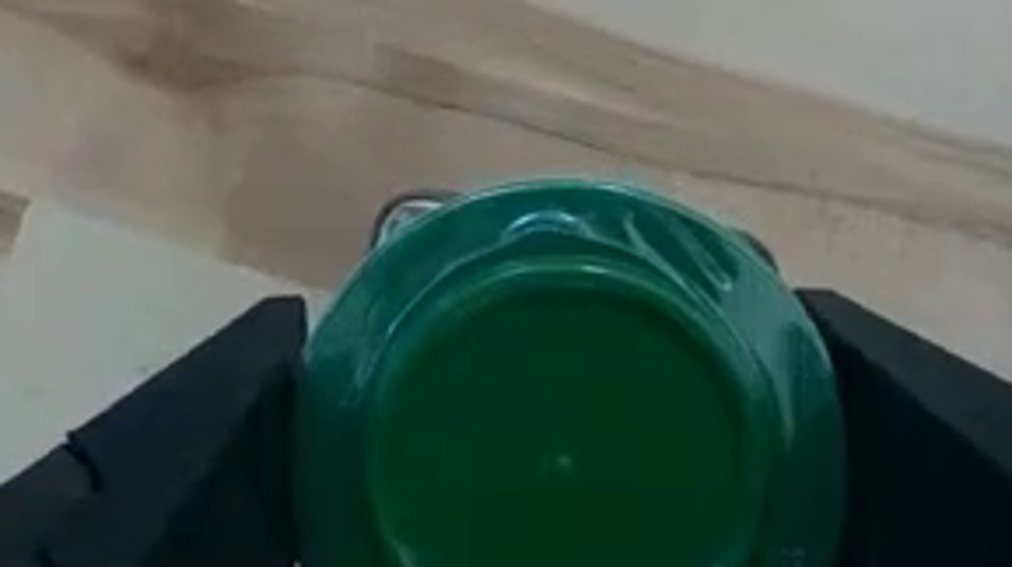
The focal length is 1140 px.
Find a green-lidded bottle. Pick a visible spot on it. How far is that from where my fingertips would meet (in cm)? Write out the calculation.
Where the fingertips would meet: pixel (573, 360), depth ≈ 10.9 cm
Green-lidded bottle: pixel (569, 456), depth ≈ 8.9 cm
Forward = object depth - fingertip depth = 8.9 - 10.9 = -2.0 cm
Right of the fingertips ≈ -0.2 cm
Down from the fingertips ≈ 0.4 cm
Total distance = √(forward² + right² + down²) = √((-2.0)² + (-0.2)² + 0.4²) = 2.0 cm
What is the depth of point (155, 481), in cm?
6.9
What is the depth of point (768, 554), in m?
0.088
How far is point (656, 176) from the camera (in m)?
0.196
